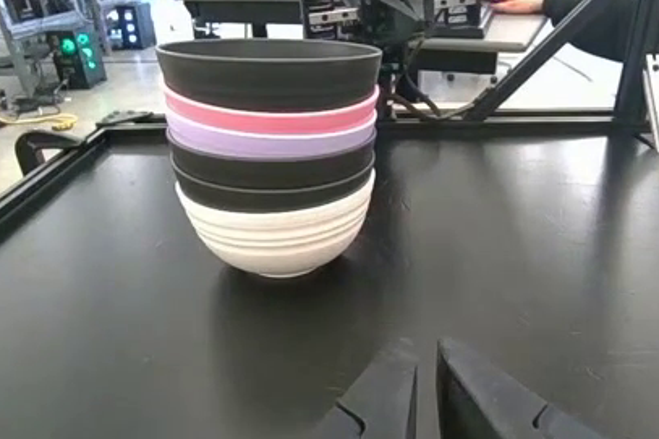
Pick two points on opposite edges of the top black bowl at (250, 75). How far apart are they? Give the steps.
True span: about 13.0 cm
Edge pixels: (164, 75), (376, 75)
Span in pixels = 376 - 164 = 212 px
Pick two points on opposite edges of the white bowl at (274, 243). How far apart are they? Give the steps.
True span: about 11.5 cm
Edge pixels: (199, 233), (362, 224)
Span in pixels = sqrt((362 - 199)^2 + (233 - 224)^2) = 163 px
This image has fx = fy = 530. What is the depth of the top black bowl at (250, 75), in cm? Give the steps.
Distance = focal length * true span / span in pixels = 530 * 13.0 / 212 = 32.5 cm
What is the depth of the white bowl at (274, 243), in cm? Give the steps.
Distance = focal length * true span / span in pixels = 530 * 11.5 / 163 = 37.4 cm
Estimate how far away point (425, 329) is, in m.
0.356
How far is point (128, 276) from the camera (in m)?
0.417
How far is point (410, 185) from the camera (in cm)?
56.6
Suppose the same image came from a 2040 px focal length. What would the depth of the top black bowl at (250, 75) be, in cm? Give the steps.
Distance = focal length * true span / span in pixels = 2040 * 13.0 / 212 = 125.1 cm
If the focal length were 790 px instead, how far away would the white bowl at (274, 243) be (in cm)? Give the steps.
Distance = focal length * true span / span in pixels = 790 * 11.5 / 163 = 55.7 cm
